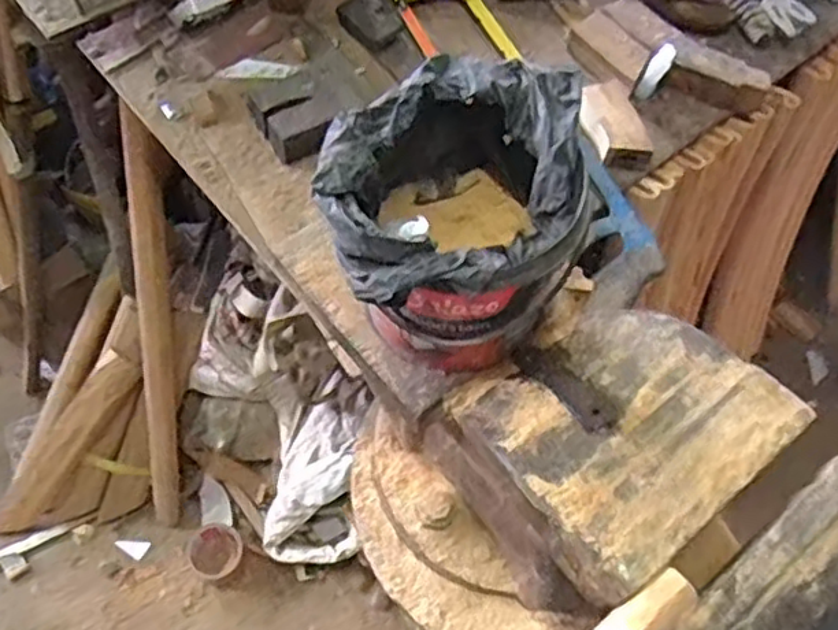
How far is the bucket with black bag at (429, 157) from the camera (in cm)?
43.7
